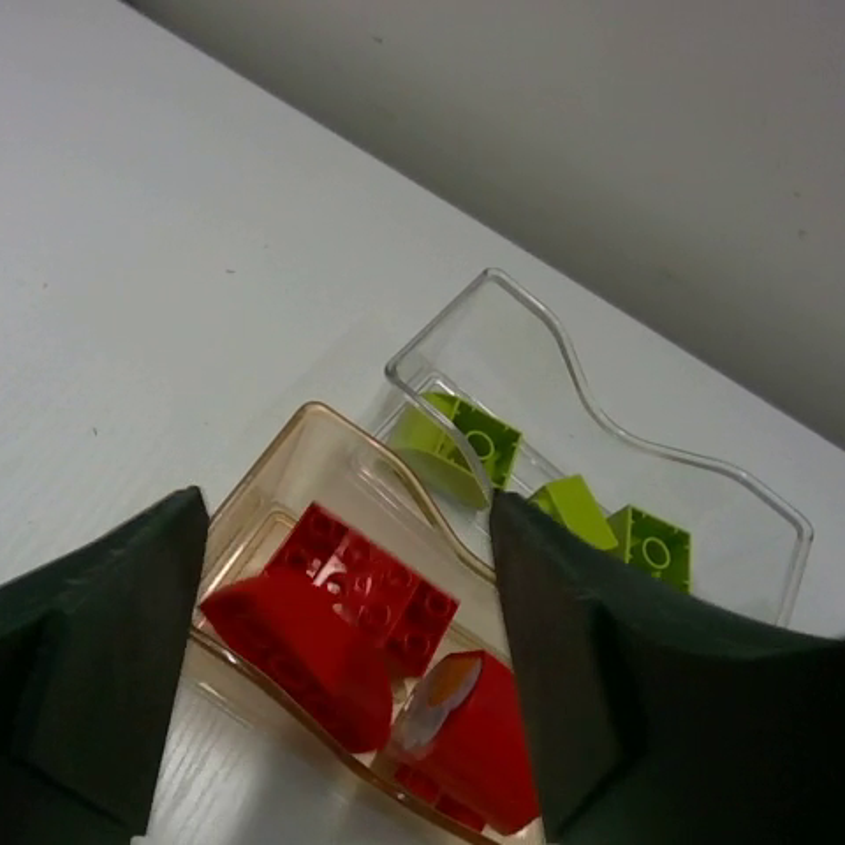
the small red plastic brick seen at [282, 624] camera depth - 19.6 cm
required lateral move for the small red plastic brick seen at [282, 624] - Left
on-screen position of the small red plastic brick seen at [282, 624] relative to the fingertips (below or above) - Below
